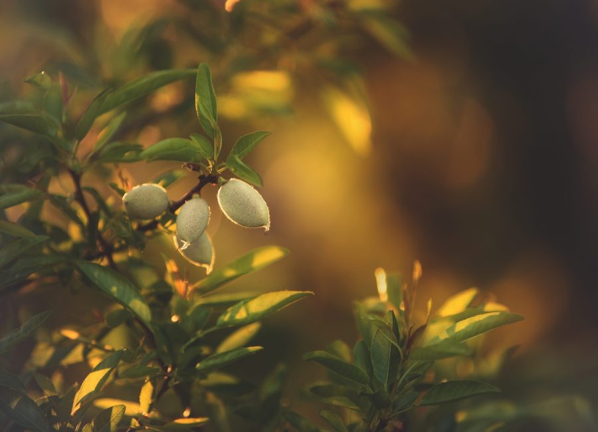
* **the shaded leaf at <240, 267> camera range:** 0.490 metres
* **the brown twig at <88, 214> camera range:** 0.478 metres
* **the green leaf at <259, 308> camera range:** 0.454 metres
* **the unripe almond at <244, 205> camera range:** 0.440 metres
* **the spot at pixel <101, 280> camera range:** 0.449 metres
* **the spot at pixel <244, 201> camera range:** 0.439 metres
